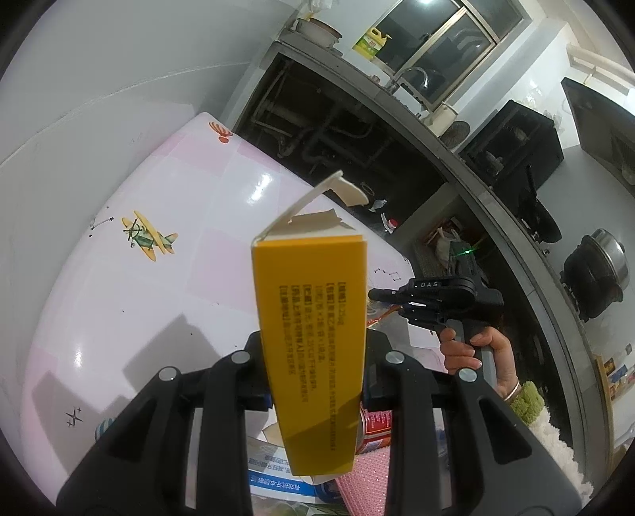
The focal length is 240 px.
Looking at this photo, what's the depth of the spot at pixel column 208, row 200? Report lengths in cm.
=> 29.7 centimeters.
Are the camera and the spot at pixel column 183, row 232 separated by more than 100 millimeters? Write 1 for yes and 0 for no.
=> 1
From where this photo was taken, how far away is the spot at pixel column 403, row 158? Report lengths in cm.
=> 136.4 centimeters.
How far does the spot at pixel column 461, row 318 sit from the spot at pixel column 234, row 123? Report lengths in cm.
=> 109.2 centimeters.
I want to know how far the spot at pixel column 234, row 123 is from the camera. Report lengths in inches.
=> 36.7 inches.
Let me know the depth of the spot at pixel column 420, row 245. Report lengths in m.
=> 1.112 meters.
